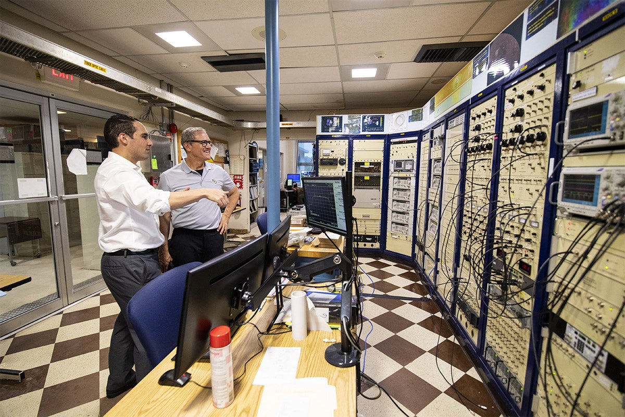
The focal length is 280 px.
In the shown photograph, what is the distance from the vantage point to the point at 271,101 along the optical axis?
66.1 inches

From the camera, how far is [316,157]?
4.79m

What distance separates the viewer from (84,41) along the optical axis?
304 centimetres

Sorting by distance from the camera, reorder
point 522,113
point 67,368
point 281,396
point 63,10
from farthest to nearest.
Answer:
1. point 63,10
2. point 67,368
3. point 522,113
4. point 281,396

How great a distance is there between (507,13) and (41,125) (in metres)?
4.54

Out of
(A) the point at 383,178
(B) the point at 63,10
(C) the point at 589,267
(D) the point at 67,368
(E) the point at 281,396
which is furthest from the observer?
(A) the point at 383,178

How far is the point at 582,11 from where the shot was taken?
1168 millimetres

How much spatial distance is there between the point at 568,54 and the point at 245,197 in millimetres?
6076

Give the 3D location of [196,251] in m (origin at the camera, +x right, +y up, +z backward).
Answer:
(-0.99, -0.37, -2.36)

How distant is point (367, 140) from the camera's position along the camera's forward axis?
458 cm

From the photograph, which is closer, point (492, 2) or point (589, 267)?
point (589, 267)

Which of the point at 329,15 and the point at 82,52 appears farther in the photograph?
the point at 82,52

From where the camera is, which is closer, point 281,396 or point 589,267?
point 281,396

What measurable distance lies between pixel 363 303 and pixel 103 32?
155 inches

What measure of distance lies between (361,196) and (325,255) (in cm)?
279

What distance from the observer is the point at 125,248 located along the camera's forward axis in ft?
5.31

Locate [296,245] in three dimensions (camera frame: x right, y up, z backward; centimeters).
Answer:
(-13, -29, -220)

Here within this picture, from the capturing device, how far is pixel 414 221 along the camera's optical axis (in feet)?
13.6

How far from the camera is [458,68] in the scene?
12.3 ft

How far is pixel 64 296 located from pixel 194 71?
3.18 meters

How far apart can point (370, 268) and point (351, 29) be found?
3.10 metres

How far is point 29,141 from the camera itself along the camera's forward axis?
2.77 metres

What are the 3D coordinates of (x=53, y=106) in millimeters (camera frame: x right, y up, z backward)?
(-2639, 1044, -2816)
